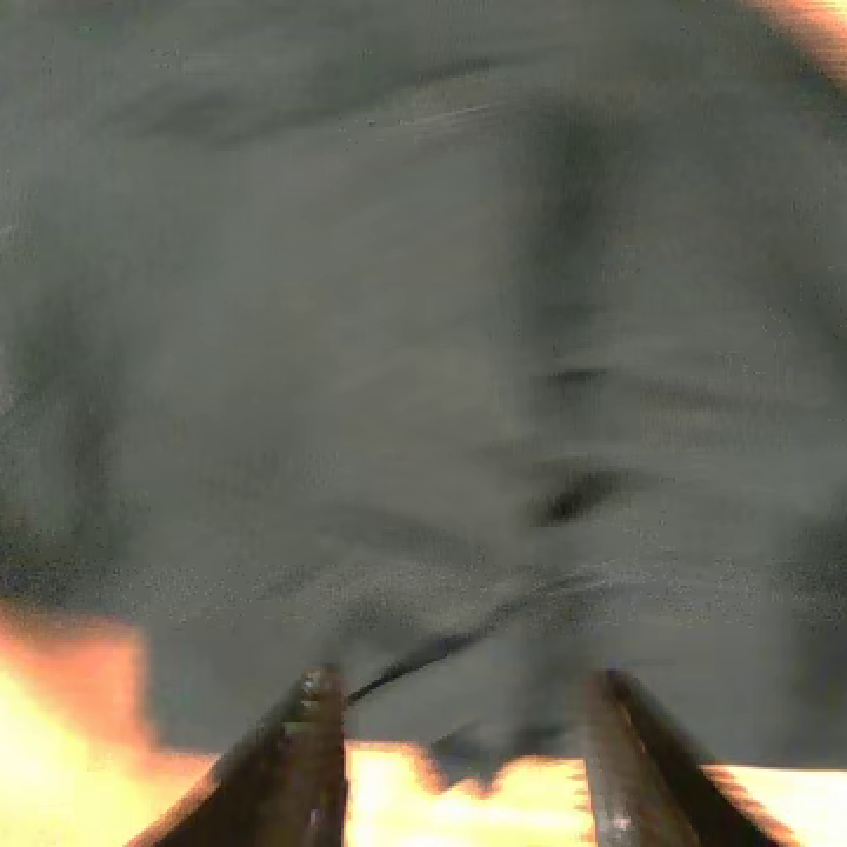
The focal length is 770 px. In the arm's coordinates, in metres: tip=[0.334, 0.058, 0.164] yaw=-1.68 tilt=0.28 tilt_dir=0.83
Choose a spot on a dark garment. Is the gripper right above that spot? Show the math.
Dark garment: at (438, 328)
Going straight down, the gripper lands at: (602, 392)
Error right in the picture: about -0.059 m
Error up in the picture: about 0.020 m
Picture right, in the arm's axes = (cos(yaw), sin(yaw)) = (cos(-1.68), sin(-1.68)) = (-0.109, -0.994)
Picture up, in the arm's axes = (-sin(yaw), cos(yaw)) = (0.994, -0.109)
Move = error right * picture right + error up * picture up = -0.059 * (-0.109, -0.994) + 0.020 * (0.994, -0.109) = (0.026, 0.056) m
Goal = tip + move = (0.334, 0.058) + (0.026, 0.056) = (0.360, 0.114) m
Distance to move = sqrt(0.026^2 + 0.056^2) = 0.062 m
Lined up (within 0.02 m)? 0.062 >= 0.02, so no
